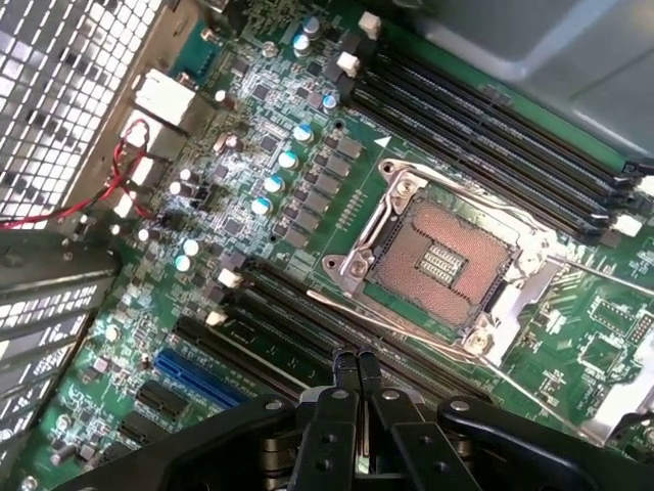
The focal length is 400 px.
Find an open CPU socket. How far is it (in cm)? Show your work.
Position in the image: (441, 256)
Opposite edges: (368, 221), (535, 302)
Span in pixels = √((535 − 368)² + (302 − 221)²) = 186 px
Real span ≈ 8.7 cm
Depth = focal length × real span ÷ span in pixels = 400 × 8.7 ÷ 186 = 18.7 cm
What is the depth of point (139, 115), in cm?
18.1
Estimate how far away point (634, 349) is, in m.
0.197
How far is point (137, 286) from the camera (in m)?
0.215
